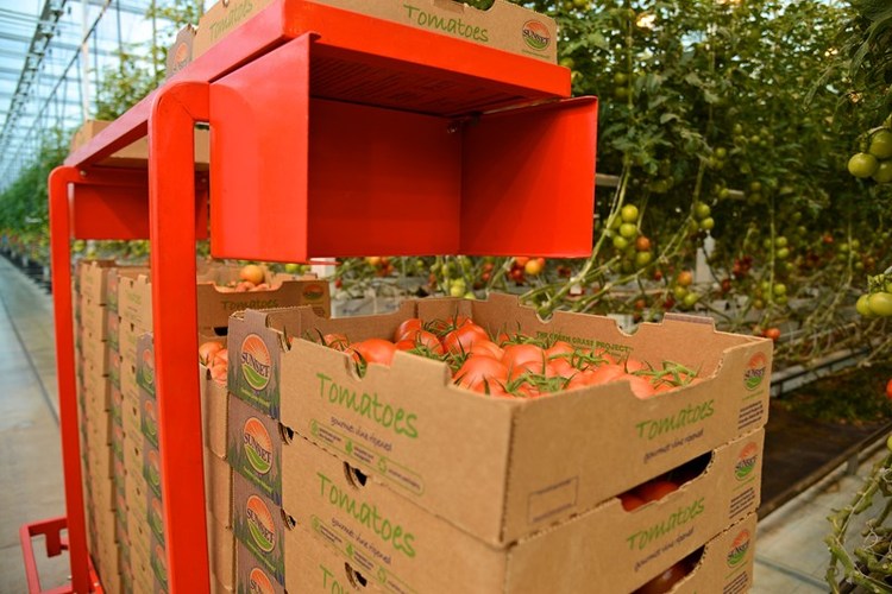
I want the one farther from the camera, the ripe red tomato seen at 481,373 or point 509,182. Point 509,182.
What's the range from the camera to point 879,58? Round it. Approximately 1.3 metres.
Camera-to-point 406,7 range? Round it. Approximately 0.9 metres.
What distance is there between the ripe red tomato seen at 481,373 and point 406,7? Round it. Approximately 0.4 metres.
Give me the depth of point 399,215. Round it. Approximately 1.2 metres.
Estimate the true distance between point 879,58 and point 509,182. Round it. Approximately 0.6 metres.
